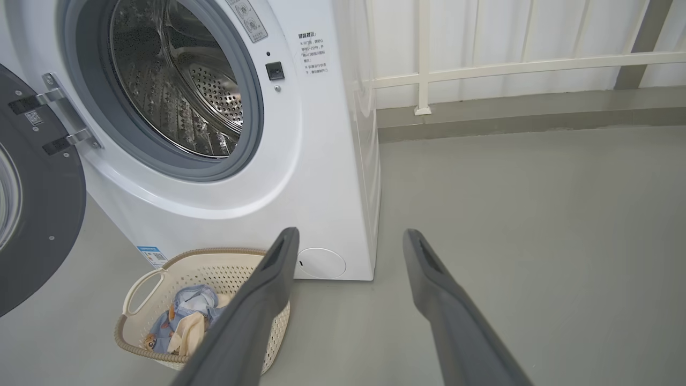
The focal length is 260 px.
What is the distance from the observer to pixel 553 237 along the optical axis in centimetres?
60.7

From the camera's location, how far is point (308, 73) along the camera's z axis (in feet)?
1.106

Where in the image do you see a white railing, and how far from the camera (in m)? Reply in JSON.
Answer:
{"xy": [509, 68], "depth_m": 1.014}

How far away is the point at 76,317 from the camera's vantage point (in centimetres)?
65.3

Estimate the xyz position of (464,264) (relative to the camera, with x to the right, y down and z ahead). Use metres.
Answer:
(0.278, 0.162, 0.591)

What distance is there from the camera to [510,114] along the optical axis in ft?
3.323

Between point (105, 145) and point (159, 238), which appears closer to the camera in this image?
point (105, 145)

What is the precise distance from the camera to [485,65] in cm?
104.9

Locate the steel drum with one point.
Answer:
(171, 91)

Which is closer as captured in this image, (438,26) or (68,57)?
(68,57)

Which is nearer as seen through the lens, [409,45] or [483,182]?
[483,182]

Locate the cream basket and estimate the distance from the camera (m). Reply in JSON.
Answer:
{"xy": [155, 326], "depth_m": 0.515}

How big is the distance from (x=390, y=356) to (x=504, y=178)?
0.638m

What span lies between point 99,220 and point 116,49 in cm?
87.3

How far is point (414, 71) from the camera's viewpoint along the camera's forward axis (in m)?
1.092

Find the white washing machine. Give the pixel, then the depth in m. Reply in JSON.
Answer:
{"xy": [321, 176], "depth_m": 0.427}

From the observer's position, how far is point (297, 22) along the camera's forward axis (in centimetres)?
30.6

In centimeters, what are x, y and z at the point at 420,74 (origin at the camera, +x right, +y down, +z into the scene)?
(32.6, -47.7, 107.0)

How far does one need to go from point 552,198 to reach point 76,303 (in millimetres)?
1331

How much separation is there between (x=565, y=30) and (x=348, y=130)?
1.104m

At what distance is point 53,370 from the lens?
54.1 centimetres
